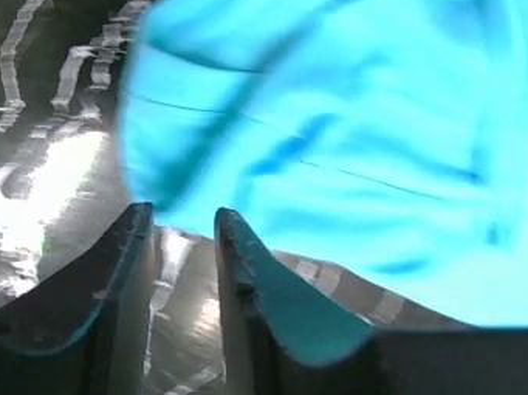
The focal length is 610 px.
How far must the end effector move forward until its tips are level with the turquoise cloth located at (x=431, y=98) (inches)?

3.3 inches.

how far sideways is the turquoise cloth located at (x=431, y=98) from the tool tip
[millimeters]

It comes to 94 millimeters to the right.

